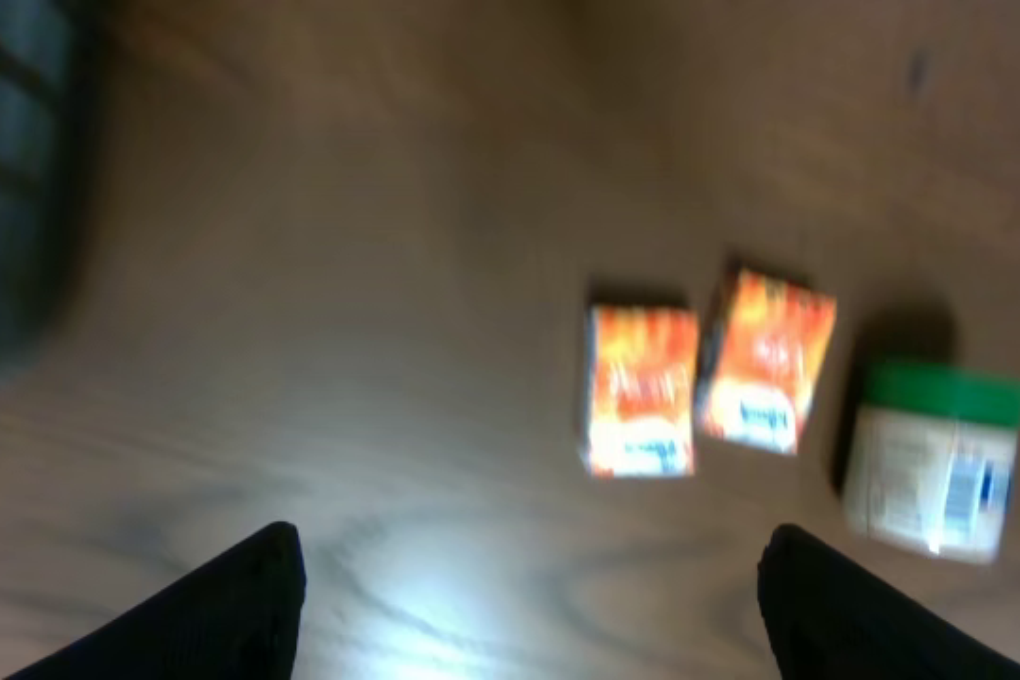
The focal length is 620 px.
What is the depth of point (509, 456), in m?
0.310
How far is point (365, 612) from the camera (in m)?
0.304
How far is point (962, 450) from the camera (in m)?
0.271
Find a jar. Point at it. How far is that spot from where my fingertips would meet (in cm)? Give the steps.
Where the fingertips would meet: pixel (520, 557), depth: about 9.5 cm
Jar: pixel (928, 463), depth: about 27.5 cm
Ahead = object depth - fingertip depth = 27.5 - 9.5 = 18.0 cm
Right of the fingertips: about 18.2 cm
Down from the fingertips: about 2.2 cm
Distance = sqrt(ahead^2 + right^2 + down^2) = sqrt(18.0^2 + 18.2^2 + 2.2^2) = 25.7 cm
